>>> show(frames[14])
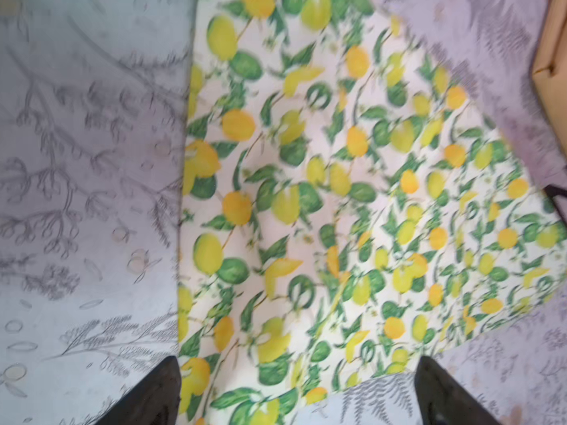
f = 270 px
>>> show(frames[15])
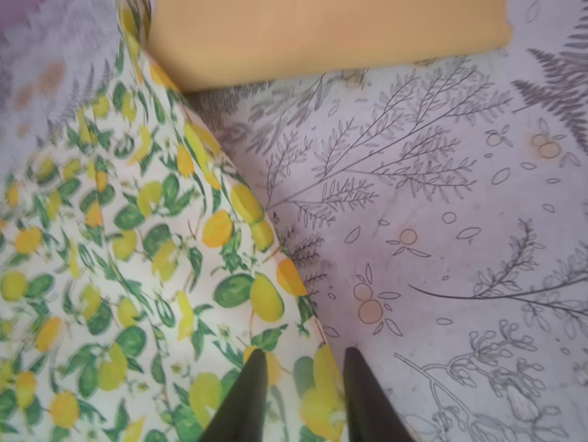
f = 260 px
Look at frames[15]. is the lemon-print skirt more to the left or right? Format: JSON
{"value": "left"}
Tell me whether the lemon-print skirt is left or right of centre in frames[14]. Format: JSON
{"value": "right"}
